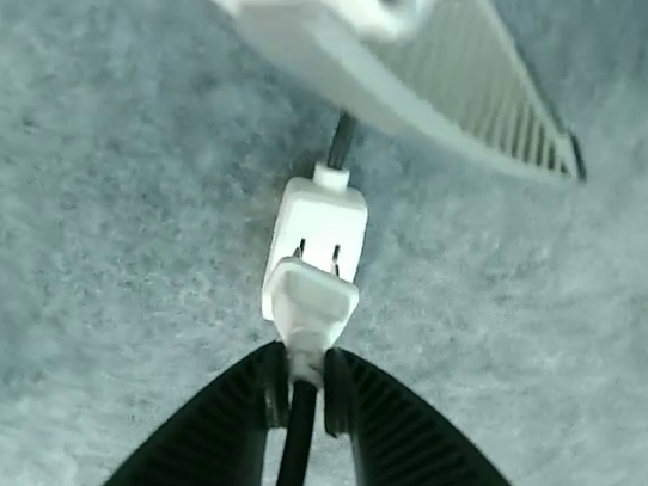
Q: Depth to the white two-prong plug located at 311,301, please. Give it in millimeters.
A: 132
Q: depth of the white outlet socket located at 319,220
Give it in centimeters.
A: 17.3
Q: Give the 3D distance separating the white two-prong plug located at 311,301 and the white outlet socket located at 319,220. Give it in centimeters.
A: 4.7
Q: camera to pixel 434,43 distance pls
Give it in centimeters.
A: 7.0
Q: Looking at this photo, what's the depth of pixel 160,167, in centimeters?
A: 18.8
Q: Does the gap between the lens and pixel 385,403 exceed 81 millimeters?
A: Yes
